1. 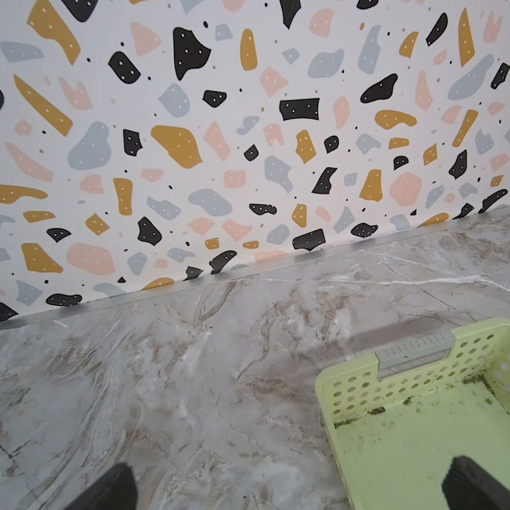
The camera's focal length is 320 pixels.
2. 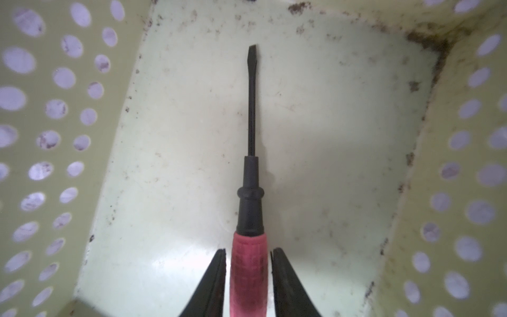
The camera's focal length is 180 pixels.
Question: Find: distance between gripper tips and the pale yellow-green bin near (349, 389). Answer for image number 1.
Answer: 8.9 inches

